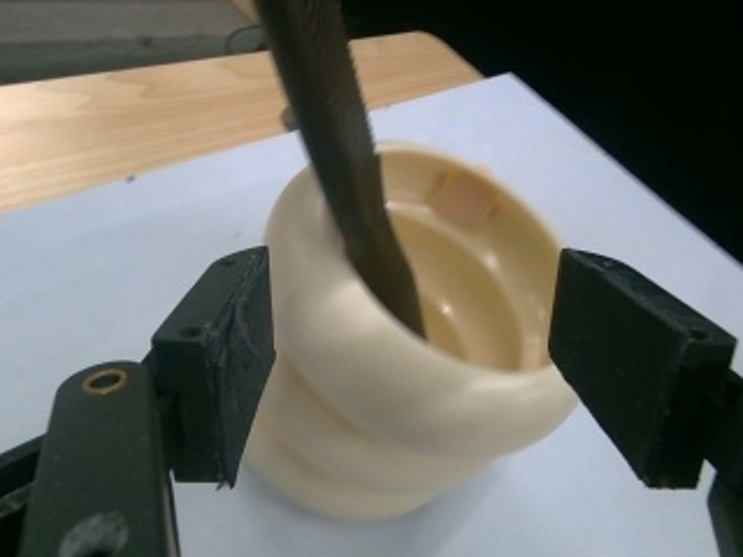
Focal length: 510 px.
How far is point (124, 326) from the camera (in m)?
0.196
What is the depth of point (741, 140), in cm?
88.3
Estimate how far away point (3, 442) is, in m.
0.158
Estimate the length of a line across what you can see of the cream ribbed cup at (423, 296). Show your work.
Real size ~ 12.7 cm
Edges: (403, 514), (437, 152)
Apparent size = sqrt((437 - 403)**2 + (514 - 152)**2) = 364 px
